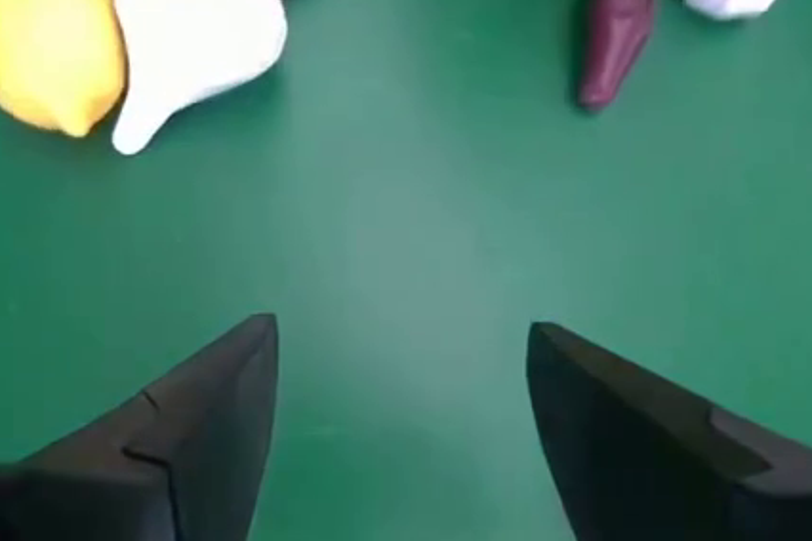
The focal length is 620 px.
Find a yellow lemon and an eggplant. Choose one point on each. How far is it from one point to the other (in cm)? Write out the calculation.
Yellow lemon: pixel (40, 14), depth: about 18.9 cm
Eggplant: pixel (622, 4), depth: about 23.1 cm
Difference across the image: about 19.9 cm
Depth difference = 23.1 - 18.9 = 4.2 cm
Total distance = sqrt(difference across the image^2 + depth difference^2) = sqrt(19.9^2 + 4.2^2) = 20.3 cm
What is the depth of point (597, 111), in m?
0.242
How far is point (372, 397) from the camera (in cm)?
21.0
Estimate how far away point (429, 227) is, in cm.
22.6
